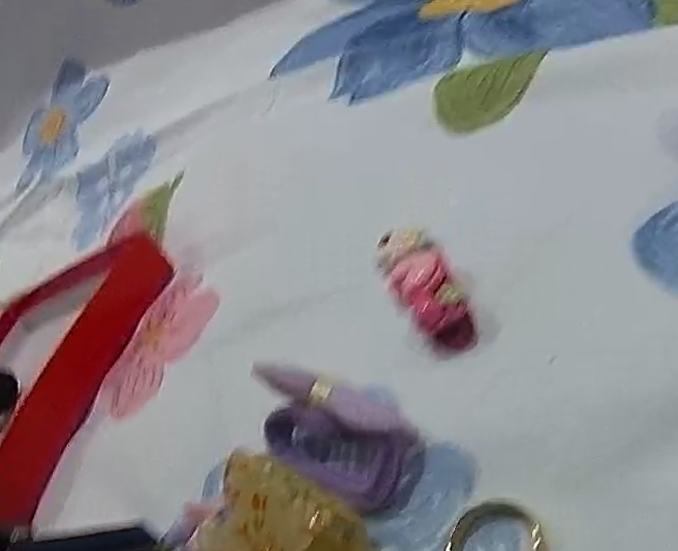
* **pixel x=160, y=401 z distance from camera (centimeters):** 25
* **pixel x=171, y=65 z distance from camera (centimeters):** 53
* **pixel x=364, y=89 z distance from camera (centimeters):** 35
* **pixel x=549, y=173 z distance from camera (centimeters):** 22
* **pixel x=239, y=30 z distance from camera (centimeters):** 51
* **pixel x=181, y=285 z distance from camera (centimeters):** 32
